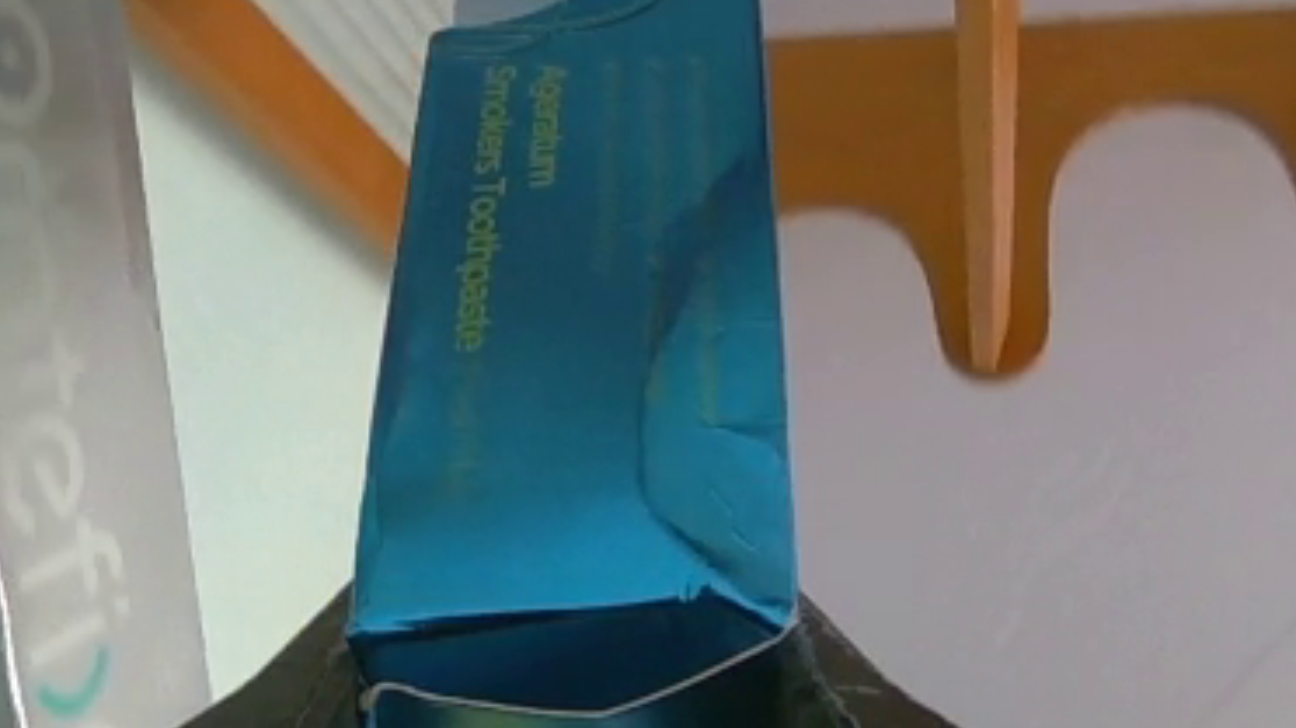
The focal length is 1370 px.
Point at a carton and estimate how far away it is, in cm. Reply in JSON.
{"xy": [580, 290], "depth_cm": 13.4}
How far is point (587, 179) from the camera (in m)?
0.142
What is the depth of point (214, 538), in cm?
27.9
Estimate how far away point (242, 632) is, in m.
0.291
